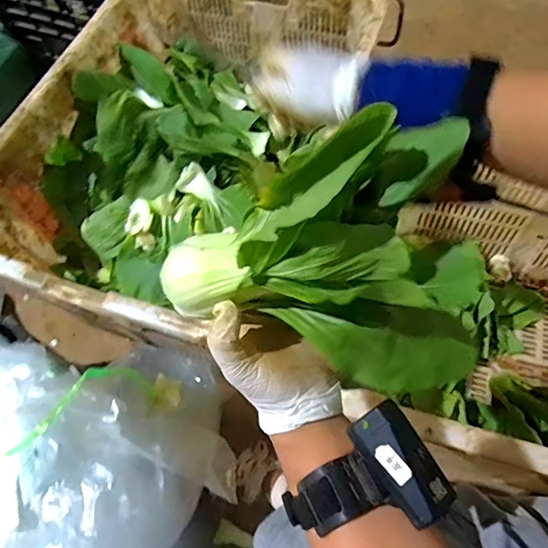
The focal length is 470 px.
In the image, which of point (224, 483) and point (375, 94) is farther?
point (224, 483)

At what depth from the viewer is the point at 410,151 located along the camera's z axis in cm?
31.4

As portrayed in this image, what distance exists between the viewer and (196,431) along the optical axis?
2.136ft

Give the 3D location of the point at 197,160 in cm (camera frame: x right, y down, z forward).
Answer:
(-12.3, -18.4, 75.1)

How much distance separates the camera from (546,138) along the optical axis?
31.8cm

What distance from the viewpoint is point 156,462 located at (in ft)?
1.804

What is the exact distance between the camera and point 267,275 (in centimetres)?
29.2

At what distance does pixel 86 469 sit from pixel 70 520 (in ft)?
0.170

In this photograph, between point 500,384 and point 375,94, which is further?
point 500,384

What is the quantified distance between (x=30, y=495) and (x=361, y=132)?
56.0cm

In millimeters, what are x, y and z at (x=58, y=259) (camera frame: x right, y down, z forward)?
(-378, -26, 818)

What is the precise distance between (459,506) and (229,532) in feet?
1.592

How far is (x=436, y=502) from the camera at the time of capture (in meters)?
0.272

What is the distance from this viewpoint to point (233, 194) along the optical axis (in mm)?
730

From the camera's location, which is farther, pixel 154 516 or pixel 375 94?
pixel 154 516

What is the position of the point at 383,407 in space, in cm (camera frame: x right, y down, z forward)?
(6.9, 8.4, 29.4)

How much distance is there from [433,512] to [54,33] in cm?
123.1

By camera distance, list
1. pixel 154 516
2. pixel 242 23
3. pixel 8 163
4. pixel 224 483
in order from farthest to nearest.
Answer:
pixel 242 23 → pixel 8 163 → pixel 224 483 → pixel 154 516

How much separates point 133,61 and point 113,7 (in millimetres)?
92

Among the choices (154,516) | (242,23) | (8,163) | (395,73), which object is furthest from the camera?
(242,23)

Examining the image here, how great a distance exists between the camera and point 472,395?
0.802 m

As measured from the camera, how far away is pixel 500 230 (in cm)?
84.0

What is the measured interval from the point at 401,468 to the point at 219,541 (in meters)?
0.545
